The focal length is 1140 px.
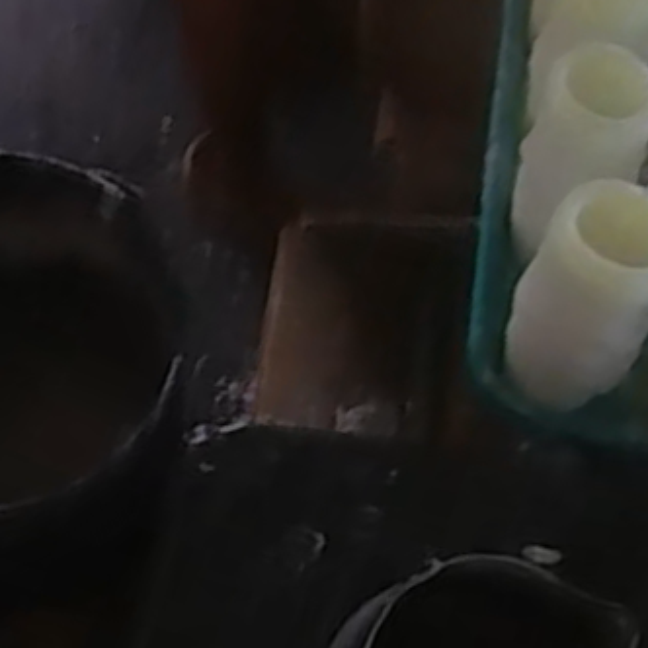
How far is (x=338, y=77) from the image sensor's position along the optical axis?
161.5cm

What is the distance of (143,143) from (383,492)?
3.796 feet

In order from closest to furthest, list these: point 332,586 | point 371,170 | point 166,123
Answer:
1. point 332,586
2. point 166,123
3. point 371,170

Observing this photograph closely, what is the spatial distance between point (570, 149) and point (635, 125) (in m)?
0.033

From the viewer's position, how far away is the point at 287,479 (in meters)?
0.466

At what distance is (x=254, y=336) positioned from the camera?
4.214 feet

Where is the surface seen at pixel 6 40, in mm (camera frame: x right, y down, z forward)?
(-464, -415, 1648)

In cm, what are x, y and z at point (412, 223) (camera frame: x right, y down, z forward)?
(8.9, -10.1, 115.8)

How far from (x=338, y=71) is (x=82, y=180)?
2.003 ft

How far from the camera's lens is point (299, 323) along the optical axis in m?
1.258

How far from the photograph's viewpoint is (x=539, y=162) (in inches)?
20.85

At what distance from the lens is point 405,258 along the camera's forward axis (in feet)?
3.814

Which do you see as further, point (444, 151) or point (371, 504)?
point (444, 151)

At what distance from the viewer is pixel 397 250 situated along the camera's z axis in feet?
3.811

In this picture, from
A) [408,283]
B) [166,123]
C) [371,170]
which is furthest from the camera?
[371,170]

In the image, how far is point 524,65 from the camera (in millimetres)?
611

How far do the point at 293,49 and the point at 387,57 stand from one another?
0.529 ft

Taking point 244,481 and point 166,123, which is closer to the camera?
point 244,481

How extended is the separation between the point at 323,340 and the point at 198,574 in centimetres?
81.2

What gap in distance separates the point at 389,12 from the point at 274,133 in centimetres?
61.9

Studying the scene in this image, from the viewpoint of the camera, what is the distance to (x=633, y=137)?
0.492 m

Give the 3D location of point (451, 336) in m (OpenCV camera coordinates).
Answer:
(0.129, 0.013, 1.167)

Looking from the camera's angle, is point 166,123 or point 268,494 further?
point 166,123
